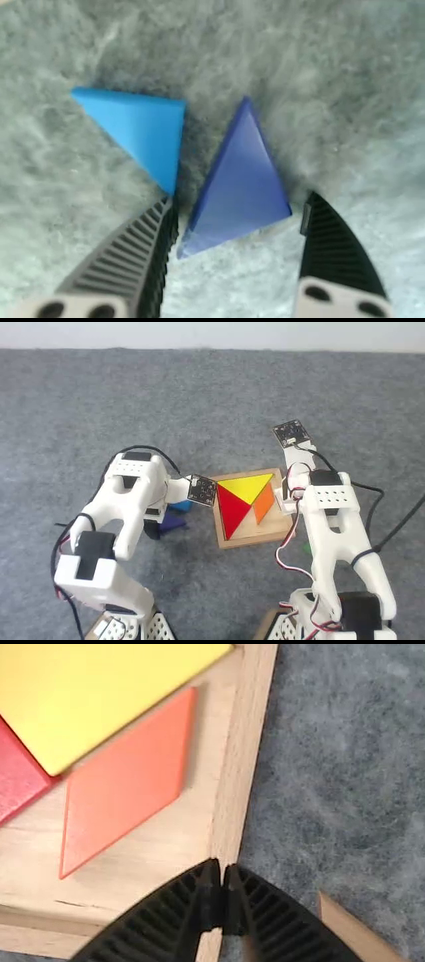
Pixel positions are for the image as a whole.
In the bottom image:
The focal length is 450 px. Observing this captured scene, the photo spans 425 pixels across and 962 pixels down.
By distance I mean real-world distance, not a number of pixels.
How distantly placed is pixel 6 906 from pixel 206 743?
9.1 centimetres

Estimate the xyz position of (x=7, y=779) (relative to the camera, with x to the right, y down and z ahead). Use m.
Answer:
(-0.067, -0.008, 0.155)

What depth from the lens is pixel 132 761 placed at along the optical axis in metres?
0.15

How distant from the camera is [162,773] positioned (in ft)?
0.51

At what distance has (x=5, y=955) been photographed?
0.565ft

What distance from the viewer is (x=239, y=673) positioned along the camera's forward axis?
0.495 ft

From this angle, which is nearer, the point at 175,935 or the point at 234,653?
the point at 175,935

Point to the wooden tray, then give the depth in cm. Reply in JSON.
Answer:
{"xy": [252, 714], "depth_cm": 15.2}

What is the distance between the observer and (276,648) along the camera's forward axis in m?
0.15

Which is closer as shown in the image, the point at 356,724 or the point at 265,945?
the point at 265,945

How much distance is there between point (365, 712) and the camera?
151 millimetres

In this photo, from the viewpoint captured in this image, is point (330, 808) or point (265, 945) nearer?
point (265, 945)

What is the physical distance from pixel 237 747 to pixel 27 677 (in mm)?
70

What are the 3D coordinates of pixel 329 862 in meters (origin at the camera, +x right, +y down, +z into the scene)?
(0.042, 0.022, 0.161)

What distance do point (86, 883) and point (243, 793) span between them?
0.06 metres

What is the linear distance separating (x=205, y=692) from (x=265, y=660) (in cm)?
2.3

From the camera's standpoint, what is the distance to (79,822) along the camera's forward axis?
15.5 centimetres

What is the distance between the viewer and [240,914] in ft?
0.38
